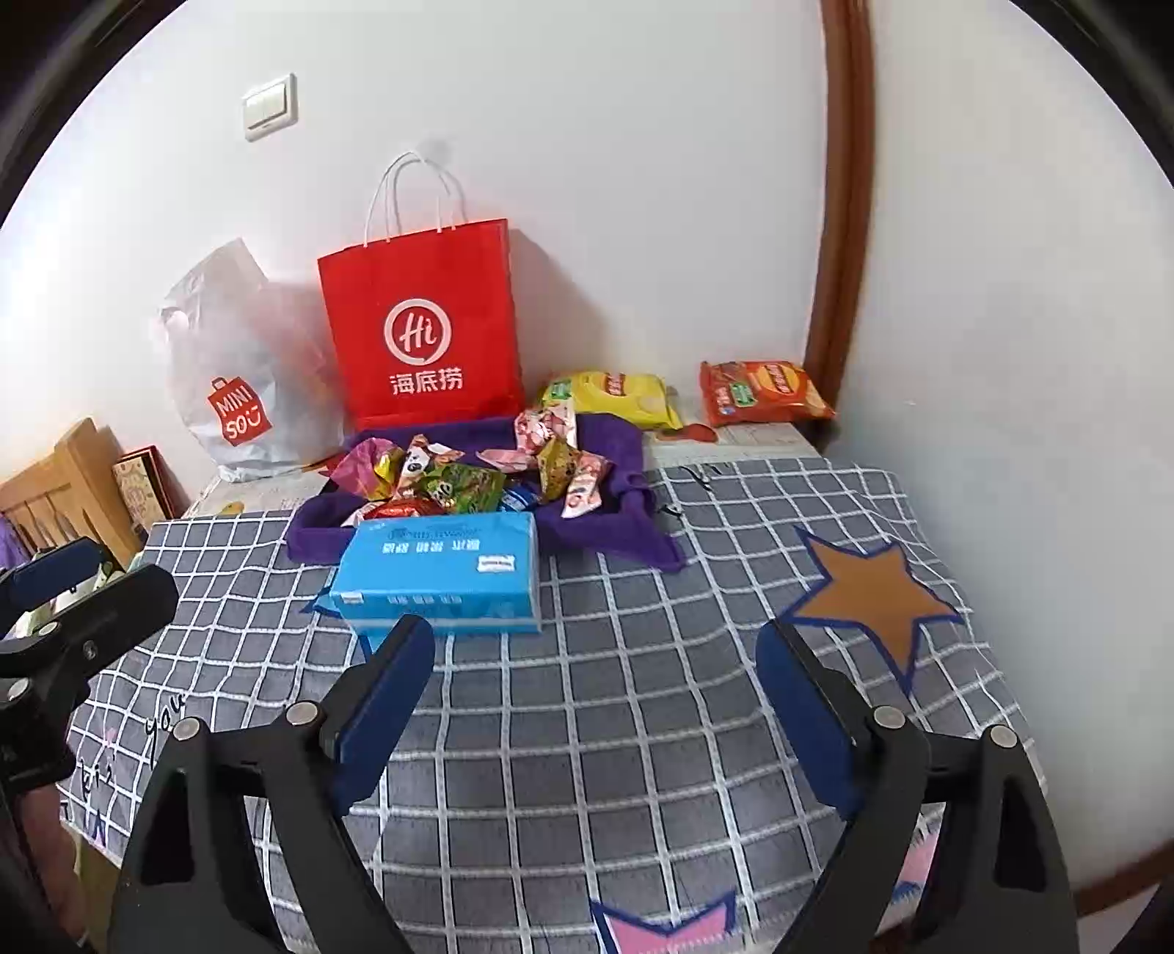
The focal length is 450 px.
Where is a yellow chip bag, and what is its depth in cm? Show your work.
Location: (617, 392)
Edge pixels: (552, 380), (676, 409)
Apparent size = sqrt((676 - 552)**2 + (409 - 380)**2) = 127 px
Actual size ~ 17.0 cm
Depth = focal length * actual size / apparent size = 450 * 17.0 / 127 = 60.2 cm
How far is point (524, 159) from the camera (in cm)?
44.8
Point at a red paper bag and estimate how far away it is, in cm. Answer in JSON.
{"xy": [425, 329], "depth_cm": 48.1}
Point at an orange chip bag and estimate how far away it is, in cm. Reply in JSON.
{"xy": [762, 392], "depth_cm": 60.4}
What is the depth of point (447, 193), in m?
0.46
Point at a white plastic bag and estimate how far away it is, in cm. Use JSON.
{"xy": [234, 383], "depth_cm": 42.3}
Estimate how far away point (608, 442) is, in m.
0.52
